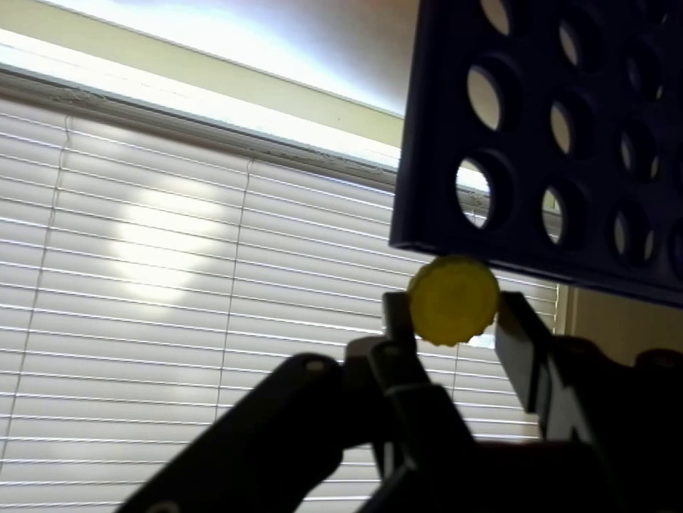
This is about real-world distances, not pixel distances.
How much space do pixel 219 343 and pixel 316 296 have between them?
13.0cm

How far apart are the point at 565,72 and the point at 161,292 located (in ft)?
1.644

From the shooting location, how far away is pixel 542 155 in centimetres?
16.9

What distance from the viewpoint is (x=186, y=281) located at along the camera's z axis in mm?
593

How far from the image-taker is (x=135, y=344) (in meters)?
0.568

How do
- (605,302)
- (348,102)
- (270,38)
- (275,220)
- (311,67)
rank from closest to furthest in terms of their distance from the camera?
(270,38), (311,67), (275,220), (348,102), (605,302)

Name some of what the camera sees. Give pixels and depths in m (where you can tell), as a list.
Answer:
- yellow ring (454, 301)
- blue gameboard (426, 178): 0.149 m

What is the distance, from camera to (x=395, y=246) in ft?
0.504

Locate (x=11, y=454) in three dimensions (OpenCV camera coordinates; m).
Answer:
(-0.319, 0.193, 0.519)

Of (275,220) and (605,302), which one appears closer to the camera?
(275,220)

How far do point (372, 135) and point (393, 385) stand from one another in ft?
2.115

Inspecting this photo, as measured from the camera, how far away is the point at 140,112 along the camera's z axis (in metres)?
0.580

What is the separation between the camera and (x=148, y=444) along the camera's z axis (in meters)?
0.569

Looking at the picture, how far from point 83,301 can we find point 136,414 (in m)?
0.132

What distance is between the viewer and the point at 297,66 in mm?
587

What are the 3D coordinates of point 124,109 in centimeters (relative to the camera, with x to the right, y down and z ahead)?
(-23.3, -15.8, 57.3)

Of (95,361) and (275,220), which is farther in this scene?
(275,220)

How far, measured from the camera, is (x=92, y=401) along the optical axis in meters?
0.549
